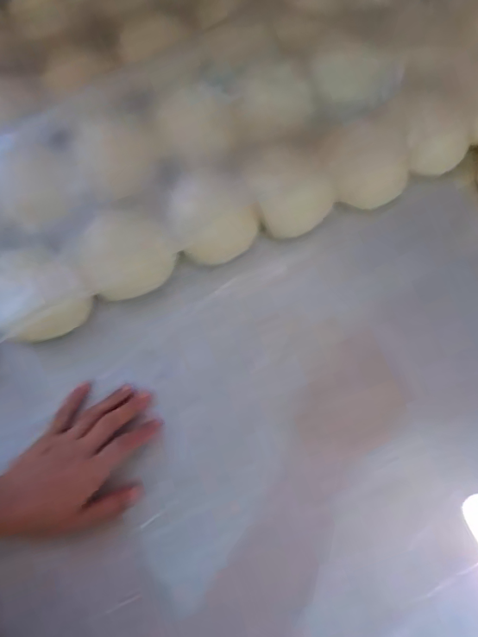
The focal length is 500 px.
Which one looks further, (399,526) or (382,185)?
(382,185)

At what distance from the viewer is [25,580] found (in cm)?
42.9

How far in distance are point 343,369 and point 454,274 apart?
153 mm

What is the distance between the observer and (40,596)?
1.407ft

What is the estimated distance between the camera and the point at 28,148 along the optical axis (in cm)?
44.7

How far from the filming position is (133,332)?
50.8 cm

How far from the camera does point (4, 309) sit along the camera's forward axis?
0.45 metres

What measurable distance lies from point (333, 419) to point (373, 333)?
96 millimetres

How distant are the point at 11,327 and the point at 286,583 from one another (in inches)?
13.54

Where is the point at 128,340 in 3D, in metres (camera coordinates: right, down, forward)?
(-0.112, 0.022, 0.506)

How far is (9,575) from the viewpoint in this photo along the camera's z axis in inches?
16.75

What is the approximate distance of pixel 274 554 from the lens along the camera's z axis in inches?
18.37

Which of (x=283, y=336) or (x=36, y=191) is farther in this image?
(x=283, y=336)

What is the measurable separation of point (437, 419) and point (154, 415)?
10.96 inches

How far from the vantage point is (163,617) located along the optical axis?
0.46 m

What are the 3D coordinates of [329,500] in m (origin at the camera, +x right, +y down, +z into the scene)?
(0.086, 0.173, 0.475)

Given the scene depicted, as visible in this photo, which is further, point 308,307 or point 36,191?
point 308,307

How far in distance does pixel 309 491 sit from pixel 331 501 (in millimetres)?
23

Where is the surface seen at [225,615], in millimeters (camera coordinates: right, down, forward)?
(-12, 272, 456)

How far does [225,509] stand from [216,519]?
0.46 inches

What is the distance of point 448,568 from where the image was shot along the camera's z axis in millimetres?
462
